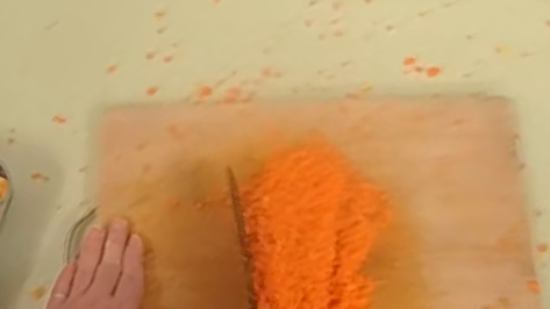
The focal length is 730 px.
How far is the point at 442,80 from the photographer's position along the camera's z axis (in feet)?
2.284

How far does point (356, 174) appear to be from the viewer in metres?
0.640

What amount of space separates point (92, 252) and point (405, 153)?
28.3 centimetres

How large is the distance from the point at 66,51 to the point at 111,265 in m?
0.222

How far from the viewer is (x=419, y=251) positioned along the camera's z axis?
625 mm

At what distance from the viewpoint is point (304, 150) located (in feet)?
2.111

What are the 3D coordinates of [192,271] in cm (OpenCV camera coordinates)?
(-6.9, 9.8, 60.5)

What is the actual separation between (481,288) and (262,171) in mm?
207

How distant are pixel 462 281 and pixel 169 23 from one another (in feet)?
1.166

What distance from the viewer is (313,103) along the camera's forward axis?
0.673 metres

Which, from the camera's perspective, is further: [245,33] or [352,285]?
[245,33]

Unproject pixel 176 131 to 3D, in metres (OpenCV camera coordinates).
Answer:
(-0.089, -0.020, 0.647)

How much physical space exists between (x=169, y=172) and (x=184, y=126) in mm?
48

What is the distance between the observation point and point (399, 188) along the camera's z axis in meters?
0.639

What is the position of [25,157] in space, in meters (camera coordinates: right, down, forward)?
(-0.229, 0.002, 0.649)

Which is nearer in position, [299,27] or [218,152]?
[218,152]

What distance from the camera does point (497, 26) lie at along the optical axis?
718 mm

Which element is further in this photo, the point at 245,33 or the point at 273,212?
the point at 245,33

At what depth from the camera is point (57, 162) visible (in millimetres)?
647

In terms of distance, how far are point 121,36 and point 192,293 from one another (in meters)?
0.259

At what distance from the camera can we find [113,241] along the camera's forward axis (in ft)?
1.969
